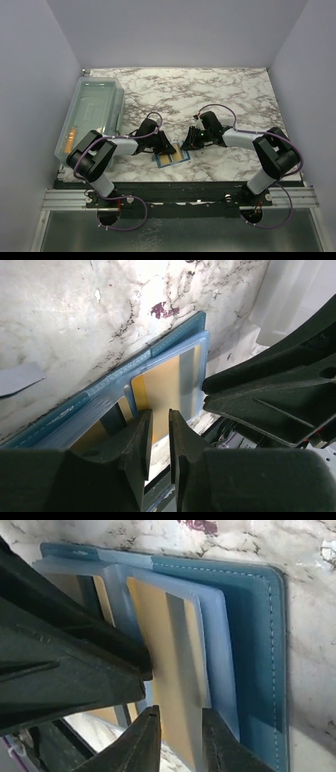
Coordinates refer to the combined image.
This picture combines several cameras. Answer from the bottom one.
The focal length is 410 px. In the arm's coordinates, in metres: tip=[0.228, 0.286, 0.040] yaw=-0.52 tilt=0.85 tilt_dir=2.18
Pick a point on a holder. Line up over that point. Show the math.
Holder: at (262, 650)
Going straight down, the gripper lands at: (207, 701)
Offset right in the image ≈ 0.016 m
Offset up in the image ≈ 0.024 m
Image right, in the arm's axes = (cos(yaw), sin(yaw)) = (cos(-0.52), sin(-0.52)) = (0.868, -0.497)
Image up, in the arm's axes = (-sin(yaw), cos(yaw)) = (0.497, 0.868)
Move = offset right × image right + offset up × image up = 0.016 × (0.868, -0.497) + 0.024 × (0.497, 0.868) = (0.026, 0.013) m
New position = tip + move = (0.228, 0.286) + (0.026, 0.013) = (0.254, 0.299) m
Distance to move = √(0.026² + 0.013²) = 0.029 m
Already lined up (within 0.02 m)? 0.029 ≥ 0.02, so no
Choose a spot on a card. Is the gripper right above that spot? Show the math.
Card: at (168, 640)
Going straight down, the gripper lands at: (207, 701)
Offset right in the image ≈ -0.022 m
Offset up in the image ≈ 0.017 m
Image right, in the arm's axes = (cos(yaw), sin(yaw)) = (cos(-0.52), sin(-0.52)) = (0.868, -0.497)
Image up, in the arm's axes = (-sin(yaw), cos(yaw)) = (0.497, 0.868)
Move = offset right × image right + offset up × image up = -0.022 × (0.868, -0.497) + 0.017 × (0.497, 0.868) = (-0.011, 0.026) m
New position = tip + move = (0.228, 0.286) + (-0.011, 0.026) = (0.217, 0.312) m
Distance to move = √((-0.011)² + 0.026²) = 0.028 m
Lined up (within 0.02 m)? 0.028 ≥ 0.02, so no
